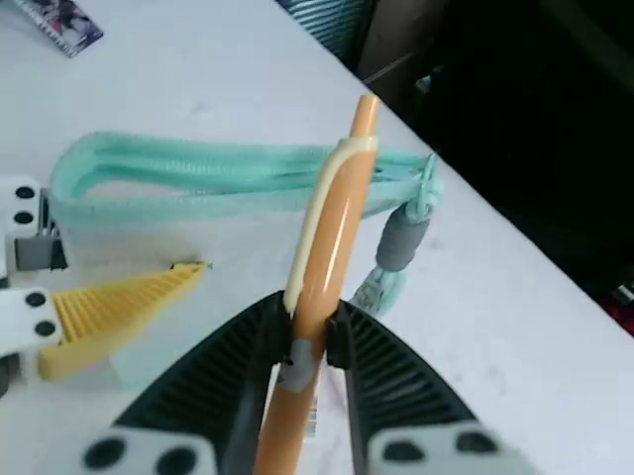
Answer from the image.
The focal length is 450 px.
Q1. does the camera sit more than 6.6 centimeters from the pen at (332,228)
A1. yes

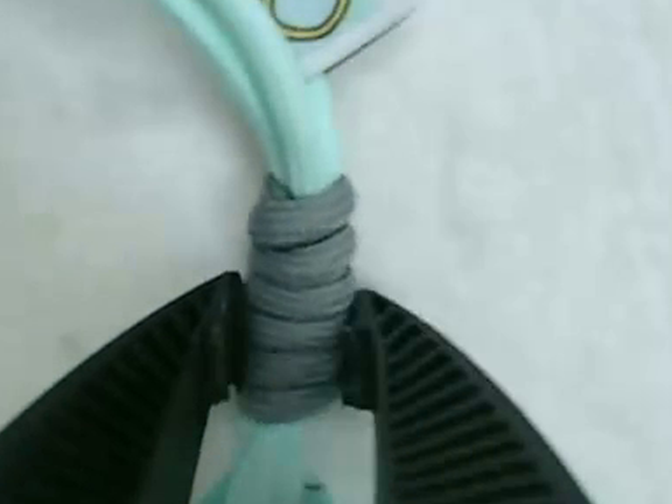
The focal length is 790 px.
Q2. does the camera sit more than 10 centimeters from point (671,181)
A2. yes

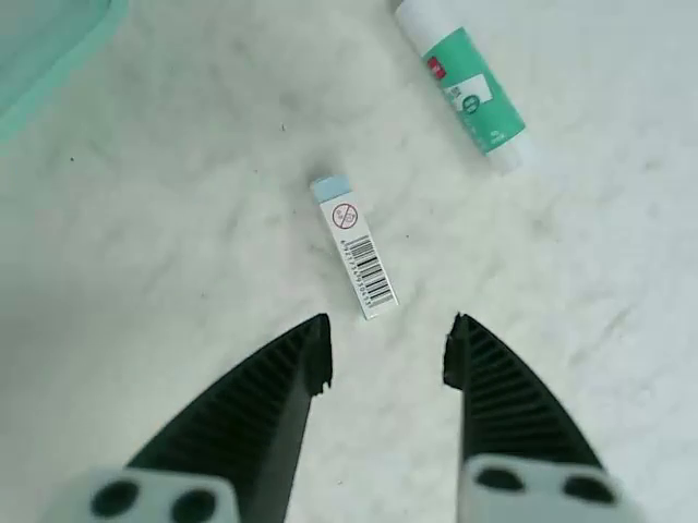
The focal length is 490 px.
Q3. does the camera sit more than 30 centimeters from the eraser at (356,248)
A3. no

